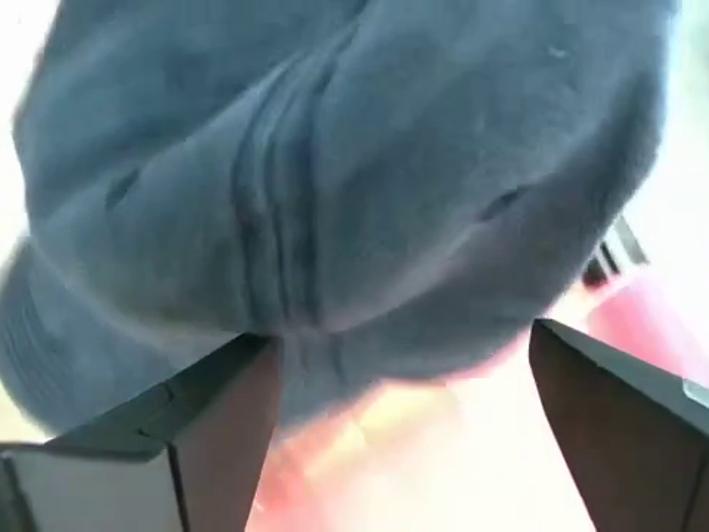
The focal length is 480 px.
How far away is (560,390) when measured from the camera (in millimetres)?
92

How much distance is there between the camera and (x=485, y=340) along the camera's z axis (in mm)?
111

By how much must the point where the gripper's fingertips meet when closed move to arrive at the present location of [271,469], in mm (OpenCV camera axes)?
(-54, 77, 118)

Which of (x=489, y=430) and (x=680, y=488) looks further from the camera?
(x=489, y=430)

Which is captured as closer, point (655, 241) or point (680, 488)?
point (680, 488)

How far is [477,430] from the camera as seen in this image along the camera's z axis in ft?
0.875

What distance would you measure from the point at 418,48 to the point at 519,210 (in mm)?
36

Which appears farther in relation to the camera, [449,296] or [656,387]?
[449,296]

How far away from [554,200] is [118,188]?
0.308ft

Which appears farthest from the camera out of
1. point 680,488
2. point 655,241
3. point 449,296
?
point 655,241

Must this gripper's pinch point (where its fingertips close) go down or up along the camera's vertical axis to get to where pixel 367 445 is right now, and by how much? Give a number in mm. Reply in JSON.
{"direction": "down", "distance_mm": 73}

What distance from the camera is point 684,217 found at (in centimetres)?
164.0

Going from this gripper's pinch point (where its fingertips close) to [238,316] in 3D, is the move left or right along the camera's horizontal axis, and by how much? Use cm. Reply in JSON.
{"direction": "left", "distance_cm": 4.0}

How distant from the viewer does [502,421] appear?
0.895 feet

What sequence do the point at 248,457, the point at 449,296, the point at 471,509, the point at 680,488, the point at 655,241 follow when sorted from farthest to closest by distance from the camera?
the point at 655,241, the point at 471,509, the point at 449,296, the point at 248,457, the point at 680,488

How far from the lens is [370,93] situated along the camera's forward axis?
0.287 feet

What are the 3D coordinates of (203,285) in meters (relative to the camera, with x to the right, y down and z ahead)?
(-0.032, 0.004, 0.104)

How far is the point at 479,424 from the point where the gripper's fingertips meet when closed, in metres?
0.183

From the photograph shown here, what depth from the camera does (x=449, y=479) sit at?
0.253 meters

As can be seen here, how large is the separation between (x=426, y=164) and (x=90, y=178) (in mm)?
80

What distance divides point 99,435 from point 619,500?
0.253 feet

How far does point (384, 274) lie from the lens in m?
0.095

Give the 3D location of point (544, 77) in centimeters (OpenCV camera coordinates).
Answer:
(3.3, -3.3, 8.1)

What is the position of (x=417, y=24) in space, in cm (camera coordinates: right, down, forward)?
(1.1, -4.3, 8.4)

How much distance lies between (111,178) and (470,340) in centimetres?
9.1

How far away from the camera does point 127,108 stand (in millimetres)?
113

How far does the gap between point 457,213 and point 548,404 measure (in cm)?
4.5
